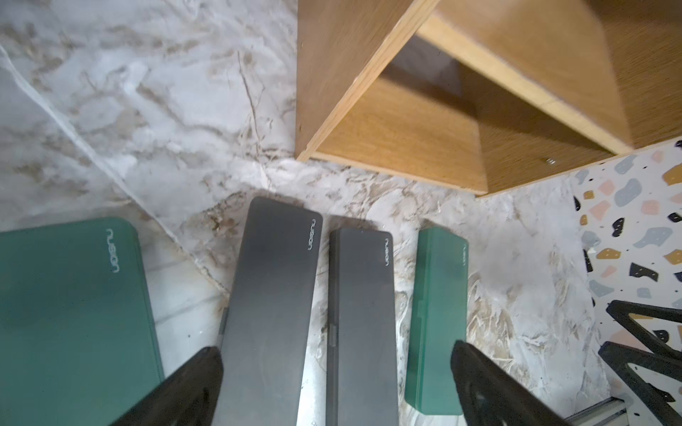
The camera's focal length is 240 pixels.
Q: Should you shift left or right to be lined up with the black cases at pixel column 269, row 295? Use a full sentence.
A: From the hand's current position, the black cases at pixel column 269, row 295 is to the left.
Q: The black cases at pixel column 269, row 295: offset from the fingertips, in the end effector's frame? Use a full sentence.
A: The gripper should go 56 mm to the left, 52 mm down and 88 mm forward.
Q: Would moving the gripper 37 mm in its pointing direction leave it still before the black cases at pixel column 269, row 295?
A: Yes
